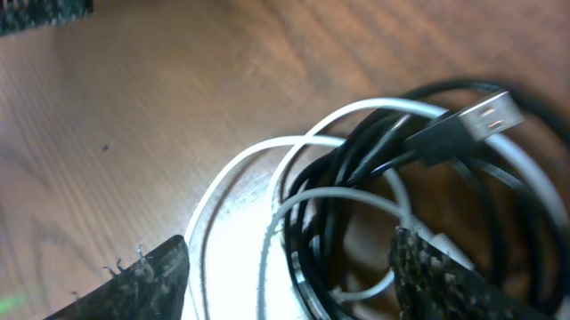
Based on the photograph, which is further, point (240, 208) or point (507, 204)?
point (240, 208)

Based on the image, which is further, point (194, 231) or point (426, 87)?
point (194, 231)

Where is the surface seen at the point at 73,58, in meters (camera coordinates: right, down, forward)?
(-0.154, -0.074, 0.210)

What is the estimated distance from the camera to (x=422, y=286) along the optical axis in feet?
0.23

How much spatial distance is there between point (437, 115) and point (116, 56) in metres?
0.20

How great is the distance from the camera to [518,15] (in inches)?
4.40

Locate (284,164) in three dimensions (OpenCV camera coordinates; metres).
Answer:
(0.001, 0.003, 0.146)

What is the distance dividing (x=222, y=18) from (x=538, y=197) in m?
0.17

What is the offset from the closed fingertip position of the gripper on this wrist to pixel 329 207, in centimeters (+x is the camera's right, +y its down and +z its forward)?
(2.2, -1.3, 3.7)

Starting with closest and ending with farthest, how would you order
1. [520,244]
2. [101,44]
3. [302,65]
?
1. [520,244]
2. [302,65]
3. [101,44]

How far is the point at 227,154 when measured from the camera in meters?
0.16

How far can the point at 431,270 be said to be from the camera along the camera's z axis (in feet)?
0.23

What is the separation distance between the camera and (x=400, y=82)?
12.7 centimetres

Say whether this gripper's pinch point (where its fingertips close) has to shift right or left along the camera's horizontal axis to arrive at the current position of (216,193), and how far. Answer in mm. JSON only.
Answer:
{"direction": "left", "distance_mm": 36}

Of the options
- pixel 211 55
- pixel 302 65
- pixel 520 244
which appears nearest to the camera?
pixel 520 244

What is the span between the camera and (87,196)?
0.656 feet

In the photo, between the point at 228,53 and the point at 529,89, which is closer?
the point at 529,89

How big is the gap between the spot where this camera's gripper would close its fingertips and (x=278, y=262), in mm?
54

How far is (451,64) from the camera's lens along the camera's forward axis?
12.0 cm

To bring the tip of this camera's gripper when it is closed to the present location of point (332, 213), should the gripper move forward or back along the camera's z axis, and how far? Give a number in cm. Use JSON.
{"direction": "forward", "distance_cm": 3.7}

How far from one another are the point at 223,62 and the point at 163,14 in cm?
5.8

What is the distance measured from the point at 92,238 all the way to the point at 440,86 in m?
0.23

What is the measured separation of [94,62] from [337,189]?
0.629 feet

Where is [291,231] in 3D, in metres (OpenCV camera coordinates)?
(0.004, 0.034, 0.136)

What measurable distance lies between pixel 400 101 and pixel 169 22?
0.14m

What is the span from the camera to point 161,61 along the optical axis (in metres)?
0.18

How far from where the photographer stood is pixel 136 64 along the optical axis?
18.6 cm
